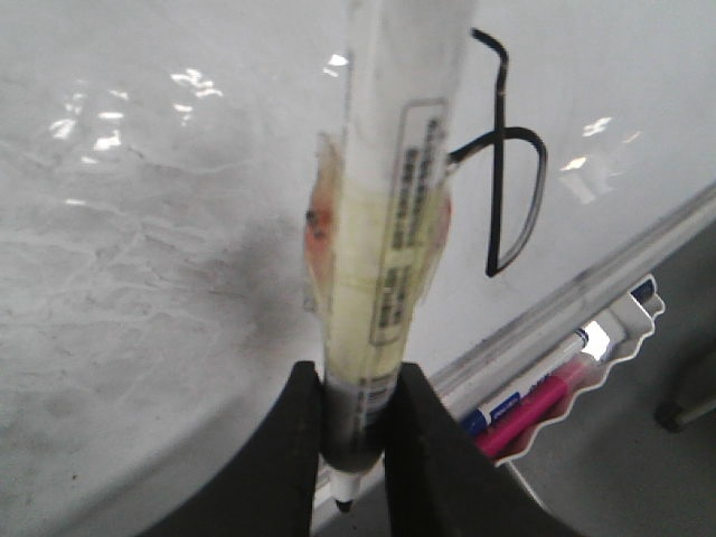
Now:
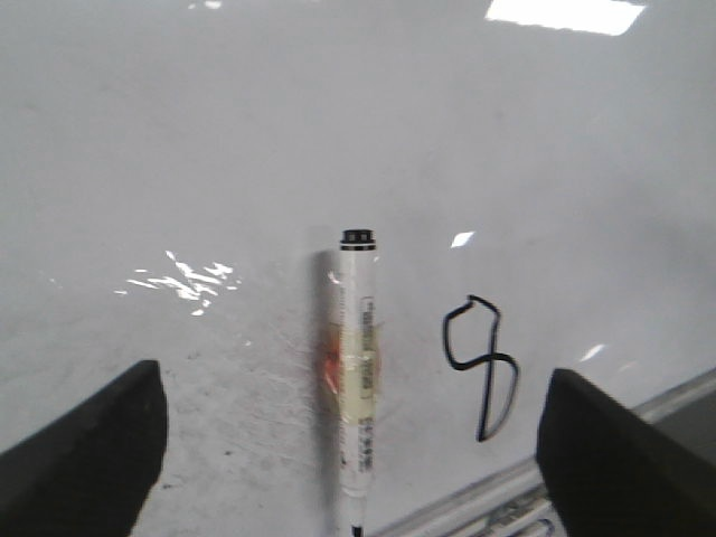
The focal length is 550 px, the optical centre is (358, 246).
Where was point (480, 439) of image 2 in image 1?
[491, 271]
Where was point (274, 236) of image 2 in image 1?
out of view
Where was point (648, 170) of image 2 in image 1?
out of view
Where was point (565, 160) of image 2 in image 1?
out of view
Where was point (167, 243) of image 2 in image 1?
out of view
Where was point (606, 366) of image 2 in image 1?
[677, 127]
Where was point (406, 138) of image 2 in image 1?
out of view
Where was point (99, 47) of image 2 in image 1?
out of view
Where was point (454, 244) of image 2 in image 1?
out of view
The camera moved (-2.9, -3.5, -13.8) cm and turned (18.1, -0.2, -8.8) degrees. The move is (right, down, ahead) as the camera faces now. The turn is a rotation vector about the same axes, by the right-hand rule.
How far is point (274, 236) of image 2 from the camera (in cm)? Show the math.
In image 1: out of view, so can't triangulate
Depth by eye ≈ 24.2 cm
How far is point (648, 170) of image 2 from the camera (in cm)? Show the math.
In image 1: out of view, so can't triangulate
Depth by eye ≈ 40.5 cm
